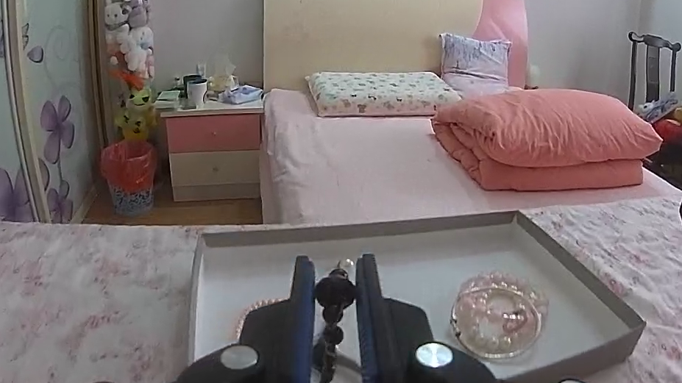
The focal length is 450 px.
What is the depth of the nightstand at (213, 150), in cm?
212.7
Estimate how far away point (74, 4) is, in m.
1.740
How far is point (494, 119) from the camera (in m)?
1.306
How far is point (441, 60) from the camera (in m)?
2.332
